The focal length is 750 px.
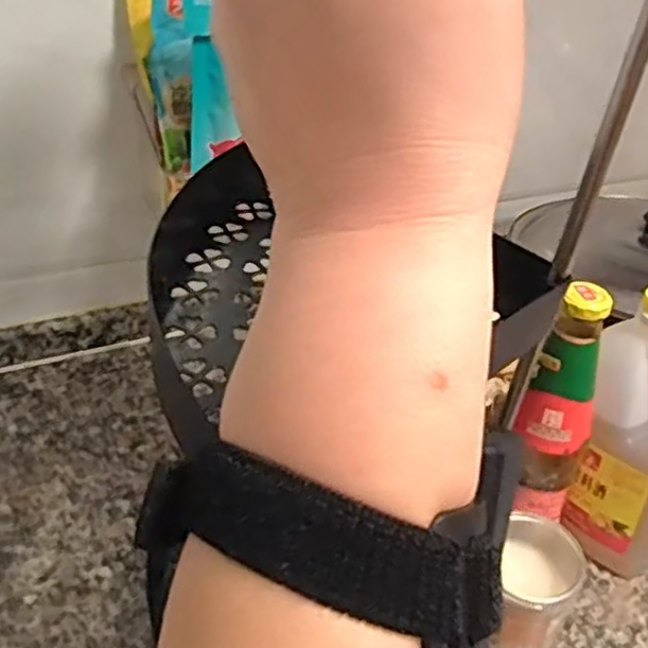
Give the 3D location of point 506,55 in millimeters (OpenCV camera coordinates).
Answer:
(41, -60, 162)

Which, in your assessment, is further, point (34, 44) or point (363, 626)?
point (34, 44)

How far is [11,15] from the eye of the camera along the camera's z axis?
0.68m

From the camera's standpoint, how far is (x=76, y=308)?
0.86m

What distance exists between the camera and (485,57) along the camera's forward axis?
15.7cm

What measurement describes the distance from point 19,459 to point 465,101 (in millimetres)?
691

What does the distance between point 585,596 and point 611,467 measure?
0.12 meters

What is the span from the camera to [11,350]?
842mm

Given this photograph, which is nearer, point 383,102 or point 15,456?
point 383,102

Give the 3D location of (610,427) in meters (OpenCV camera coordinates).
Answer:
(0.239, 0.085, 0.622)

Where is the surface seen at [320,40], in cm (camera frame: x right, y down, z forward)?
(0.0, -6.1, 15.7)

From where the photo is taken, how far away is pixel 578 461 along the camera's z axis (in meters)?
0.65

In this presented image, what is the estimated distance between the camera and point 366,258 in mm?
163

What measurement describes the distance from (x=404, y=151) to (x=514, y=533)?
0.54 meters

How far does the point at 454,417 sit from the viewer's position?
16.1 cm

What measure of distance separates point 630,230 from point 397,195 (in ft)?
2.47

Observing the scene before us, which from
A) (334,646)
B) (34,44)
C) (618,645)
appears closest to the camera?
(334,646)

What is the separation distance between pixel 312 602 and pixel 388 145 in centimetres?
9.4

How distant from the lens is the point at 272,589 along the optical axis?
15.4 cm

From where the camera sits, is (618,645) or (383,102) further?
(618,645)

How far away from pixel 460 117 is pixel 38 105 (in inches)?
26.47

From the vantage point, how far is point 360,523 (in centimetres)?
15.3

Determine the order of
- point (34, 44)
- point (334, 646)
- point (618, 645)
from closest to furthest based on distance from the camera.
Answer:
point (334, 646) < point (618, 645) < point (34, 44)
